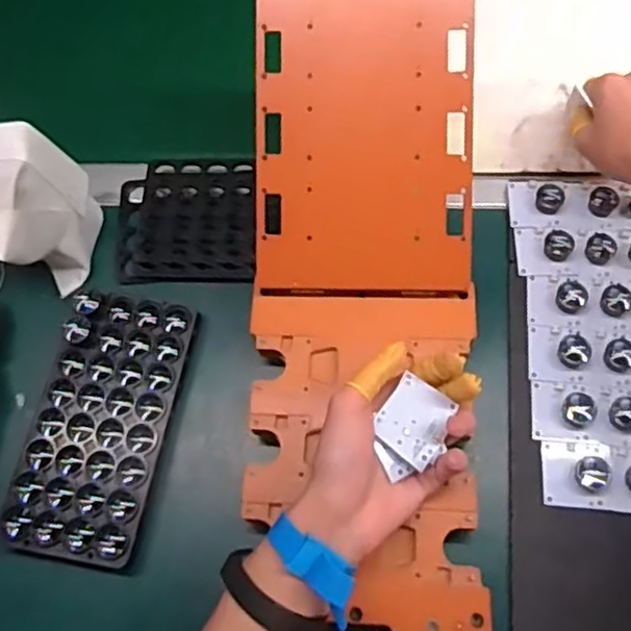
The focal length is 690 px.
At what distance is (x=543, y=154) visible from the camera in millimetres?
594

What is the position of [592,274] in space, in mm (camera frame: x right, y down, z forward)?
(223, -33, 547)

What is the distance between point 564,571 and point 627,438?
0.337 ft

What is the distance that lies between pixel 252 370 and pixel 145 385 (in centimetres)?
8.2

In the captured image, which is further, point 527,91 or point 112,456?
point 527,91

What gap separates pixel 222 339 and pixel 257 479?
0.399ft

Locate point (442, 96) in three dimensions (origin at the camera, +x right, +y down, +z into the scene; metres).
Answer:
(0.093, -0.161, 0.492)

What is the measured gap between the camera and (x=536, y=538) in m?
0.490

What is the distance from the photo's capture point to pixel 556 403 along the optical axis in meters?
0.514

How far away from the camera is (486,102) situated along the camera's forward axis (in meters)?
0.603

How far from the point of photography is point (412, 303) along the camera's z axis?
1.688 feet

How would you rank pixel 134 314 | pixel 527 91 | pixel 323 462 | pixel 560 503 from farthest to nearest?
pixel 527 91
pixel 134 314
pixel 560 503
pixel 323 462

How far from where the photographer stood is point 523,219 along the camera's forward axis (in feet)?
1.866

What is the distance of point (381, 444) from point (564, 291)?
0.650ft

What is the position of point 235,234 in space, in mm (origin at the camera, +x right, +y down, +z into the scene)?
(-68, -69, 584)

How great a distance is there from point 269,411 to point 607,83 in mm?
349

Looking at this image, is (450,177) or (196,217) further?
(196,217)

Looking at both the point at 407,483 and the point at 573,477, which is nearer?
the point at 407,483

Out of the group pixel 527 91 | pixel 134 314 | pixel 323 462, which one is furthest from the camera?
pixel 527 91

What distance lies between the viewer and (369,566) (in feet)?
1.516

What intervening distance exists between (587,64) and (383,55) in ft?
0.803

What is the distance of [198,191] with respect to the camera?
595 mm

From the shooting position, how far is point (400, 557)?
1.521 ft
